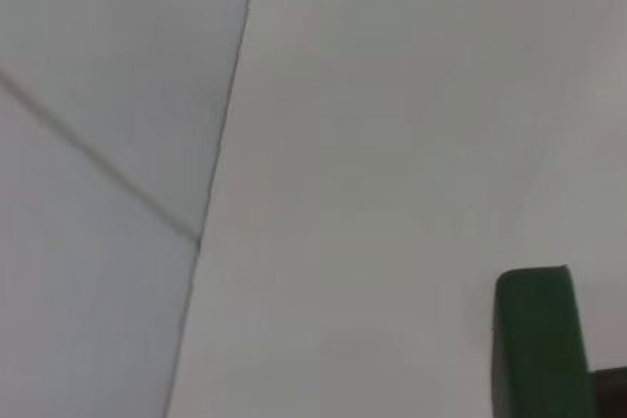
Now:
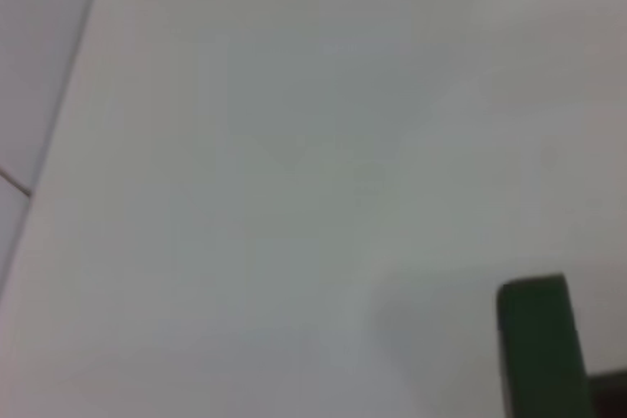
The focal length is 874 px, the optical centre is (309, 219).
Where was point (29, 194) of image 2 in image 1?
[198, 242]
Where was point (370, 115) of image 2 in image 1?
[495, 168]
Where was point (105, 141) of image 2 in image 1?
[260, 192]
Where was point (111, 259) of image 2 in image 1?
[275, 295]
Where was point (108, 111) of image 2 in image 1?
[260, 165]
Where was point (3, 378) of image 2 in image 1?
[193, 396]
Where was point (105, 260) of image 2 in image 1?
[270, 296]
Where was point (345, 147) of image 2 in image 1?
[474, 196]
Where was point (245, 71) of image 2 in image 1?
[379, 128]
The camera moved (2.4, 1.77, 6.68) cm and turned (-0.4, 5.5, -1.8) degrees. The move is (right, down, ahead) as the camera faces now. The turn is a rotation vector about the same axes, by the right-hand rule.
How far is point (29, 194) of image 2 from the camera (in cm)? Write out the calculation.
In image 1: (198, 242)
Lens distortion: small
Without the rotation = (198, 242) rotated by (0.4, -5.5, 1.8) degrees = (111, 231)
Shift in x = 111 - 29 = 82 px
Pixels from centre = 111 - 309 = -198 px
Depth = (focal length * move right - pixels from centre * move ahead) / shift = (874 * 2.4 - (-198) * 6.68) / 82 = (2097.6 - (-1322.64)) / 82 = 3420.24 / 82 = 41.7 cm
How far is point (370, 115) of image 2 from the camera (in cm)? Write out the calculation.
In image 1: (495, 168)
Lens distortion: small
Without the rotation = (495, 168) rotated by (0.4, -5.5, 1.8) degrees = (410, 167)
Shift in y = 167 - 115 = 52 px
Pixels from centre = 167 - 219 = -52 px
Depth = (focal length * move down - pixels from centre * move ahead) / shift = (874 * 1.77 - (-52) * 6.68) / 52 = (1546.98 - (-347.36)) / 52 = 1894.34 / 52 = 36.4 cm
